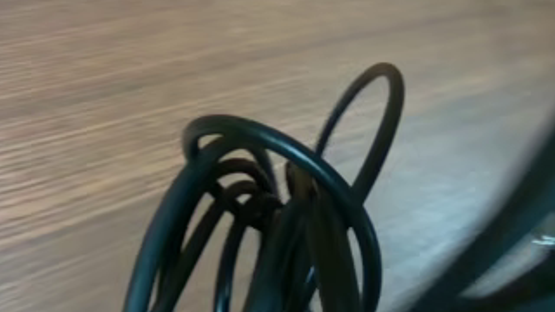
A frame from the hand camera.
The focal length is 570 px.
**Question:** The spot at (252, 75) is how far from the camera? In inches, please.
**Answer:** Approximately 12.2 in.

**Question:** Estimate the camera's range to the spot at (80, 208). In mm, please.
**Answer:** Approximately 262 mm.

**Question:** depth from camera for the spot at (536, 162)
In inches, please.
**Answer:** Approximately 4.8 in.

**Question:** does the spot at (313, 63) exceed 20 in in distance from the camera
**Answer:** No.

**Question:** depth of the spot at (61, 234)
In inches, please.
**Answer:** Approximately 10.1 in.

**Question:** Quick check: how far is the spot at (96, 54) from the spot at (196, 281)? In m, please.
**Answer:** Approximately 0.117 m.

